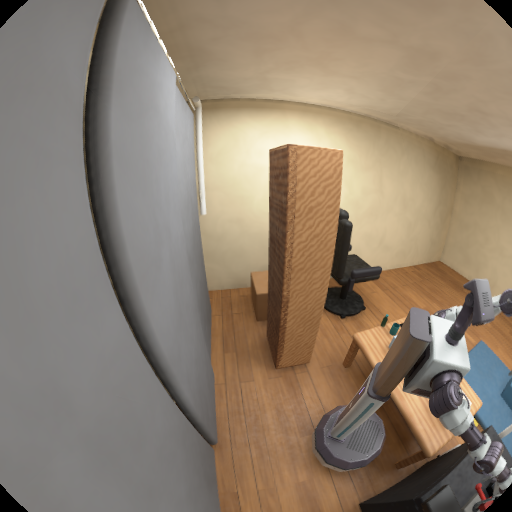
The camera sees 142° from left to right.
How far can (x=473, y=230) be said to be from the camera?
8.620 feet

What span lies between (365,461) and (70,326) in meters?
1.632

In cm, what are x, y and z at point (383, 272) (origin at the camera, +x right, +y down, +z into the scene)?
(238.2, 30.8, 334.6)

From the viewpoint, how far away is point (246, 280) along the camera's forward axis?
3.014 m

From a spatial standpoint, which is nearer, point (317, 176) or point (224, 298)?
point (317, 176)

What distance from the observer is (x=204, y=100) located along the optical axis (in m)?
1.907

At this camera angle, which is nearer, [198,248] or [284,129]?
[198,248]

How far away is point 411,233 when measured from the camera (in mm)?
3180

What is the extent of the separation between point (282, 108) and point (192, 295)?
234.8cm

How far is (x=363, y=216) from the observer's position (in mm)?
2869

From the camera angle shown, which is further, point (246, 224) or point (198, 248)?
point (246, 224)

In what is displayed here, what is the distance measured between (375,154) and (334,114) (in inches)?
34.59

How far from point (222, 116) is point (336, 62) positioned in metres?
1.478

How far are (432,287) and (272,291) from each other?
3.269 metres

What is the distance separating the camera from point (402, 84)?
983 millimetres

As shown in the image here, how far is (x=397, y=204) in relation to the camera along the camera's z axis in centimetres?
287.3

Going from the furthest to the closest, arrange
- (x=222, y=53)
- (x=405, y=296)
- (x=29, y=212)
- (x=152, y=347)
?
(x=405, y=296) > (x=222, y=53) > (x=152, y=347) > (x=29, y=212)

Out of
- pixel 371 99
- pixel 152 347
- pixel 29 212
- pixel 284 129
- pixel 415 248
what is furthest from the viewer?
pixel 415 248

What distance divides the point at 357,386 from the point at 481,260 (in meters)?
4.074

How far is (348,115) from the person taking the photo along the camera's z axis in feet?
7.166

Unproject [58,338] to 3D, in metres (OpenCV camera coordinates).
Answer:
(-0.281, 0.117, 0.180)

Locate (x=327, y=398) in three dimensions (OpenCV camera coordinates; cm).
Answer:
(62.0, 123.5, 141.9)

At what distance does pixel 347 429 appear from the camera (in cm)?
79.8
